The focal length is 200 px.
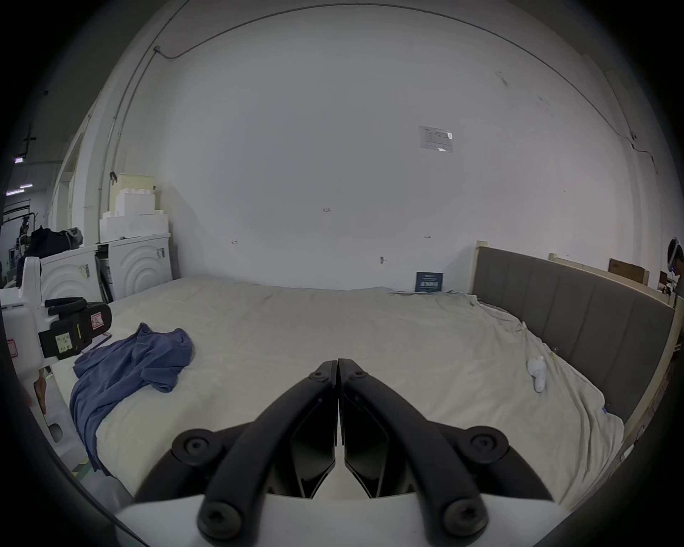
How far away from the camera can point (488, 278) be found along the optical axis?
87.4 centimetres

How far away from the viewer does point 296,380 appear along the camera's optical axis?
0.425 metres

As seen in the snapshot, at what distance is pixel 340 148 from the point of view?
3.463 feet

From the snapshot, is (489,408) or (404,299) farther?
(404,299)

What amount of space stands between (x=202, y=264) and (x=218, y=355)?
1130mm

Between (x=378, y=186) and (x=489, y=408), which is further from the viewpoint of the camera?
(x=378, y=186)

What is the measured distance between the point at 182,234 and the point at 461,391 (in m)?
1.880

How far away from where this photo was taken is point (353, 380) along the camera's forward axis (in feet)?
0.262

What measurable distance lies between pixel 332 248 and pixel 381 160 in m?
0.603

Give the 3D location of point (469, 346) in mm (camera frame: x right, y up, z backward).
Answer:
(399, -227, -533)

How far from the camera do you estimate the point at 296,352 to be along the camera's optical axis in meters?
0.538

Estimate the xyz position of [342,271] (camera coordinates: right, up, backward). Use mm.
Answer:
(4, 16, -1212)

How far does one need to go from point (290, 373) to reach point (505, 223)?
147.9cm

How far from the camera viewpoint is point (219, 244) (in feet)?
4.110

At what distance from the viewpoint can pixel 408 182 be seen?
1.068 m

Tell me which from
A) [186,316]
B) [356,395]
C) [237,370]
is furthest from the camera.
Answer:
[186,316]

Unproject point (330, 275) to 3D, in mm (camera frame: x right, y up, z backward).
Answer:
(-69, -8, -1224)

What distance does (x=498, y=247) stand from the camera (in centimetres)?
108.7

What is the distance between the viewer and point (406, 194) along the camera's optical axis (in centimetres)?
108.6

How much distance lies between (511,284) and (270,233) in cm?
133.0

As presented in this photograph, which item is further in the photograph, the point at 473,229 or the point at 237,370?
the point at 473,229

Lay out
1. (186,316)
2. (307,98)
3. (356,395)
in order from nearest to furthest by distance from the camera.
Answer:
(356,395) < (186,316) < (307,98)

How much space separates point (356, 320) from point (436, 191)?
0.890 m
